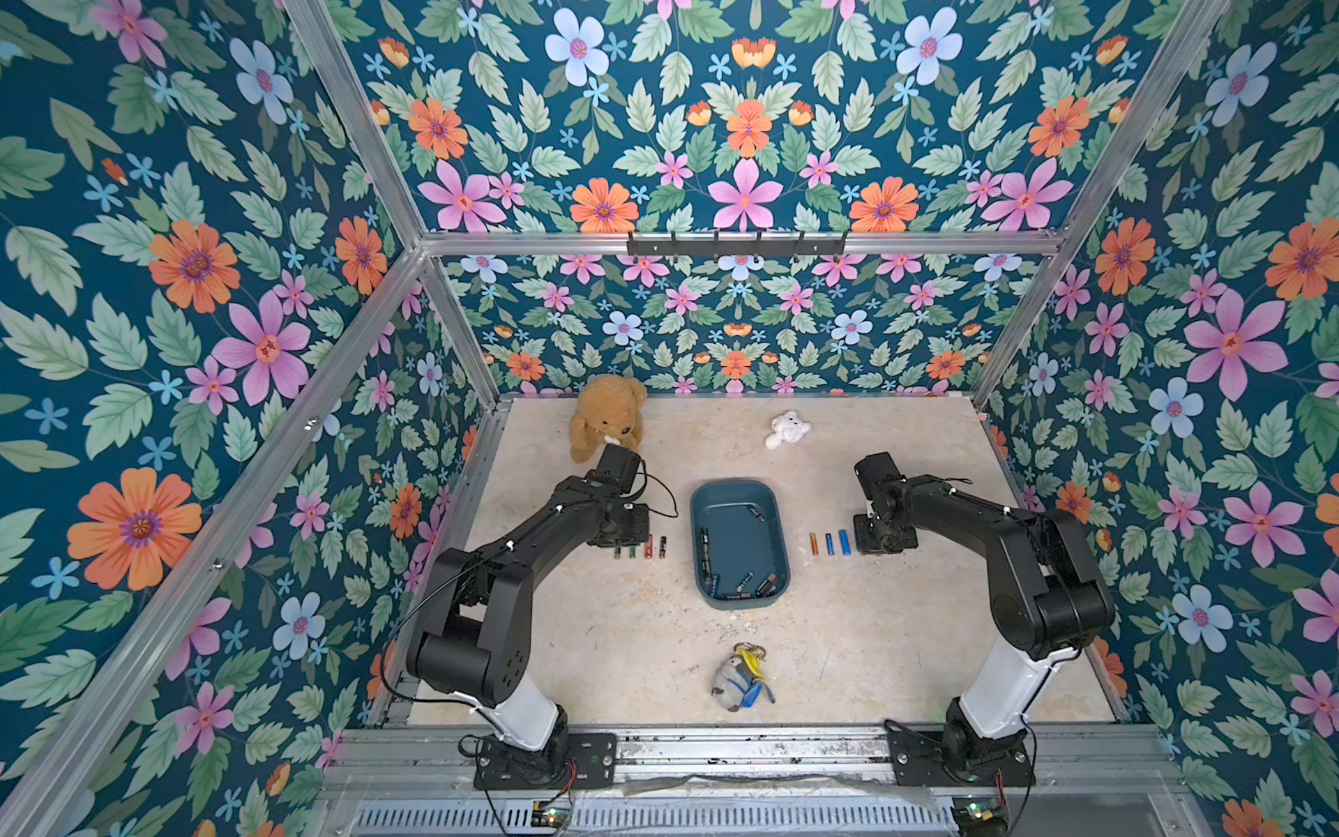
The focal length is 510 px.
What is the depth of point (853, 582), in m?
0.94
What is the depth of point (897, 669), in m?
0.84
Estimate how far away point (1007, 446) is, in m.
1.17
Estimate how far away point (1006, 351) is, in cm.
114.4
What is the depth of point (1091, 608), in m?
0.50
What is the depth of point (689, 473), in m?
1.10
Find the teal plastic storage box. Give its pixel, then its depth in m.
(740, 545), 0.975 m
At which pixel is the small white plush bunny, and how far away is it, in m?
(787, 427), 1.131 m
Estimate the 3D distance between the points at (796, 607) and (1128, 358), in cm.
68.7
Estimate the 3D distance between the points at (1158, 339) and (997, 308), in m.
0.34
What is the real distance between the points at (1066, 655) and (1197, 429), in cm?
45.2
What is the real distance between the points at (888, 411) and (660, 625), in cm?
73.3
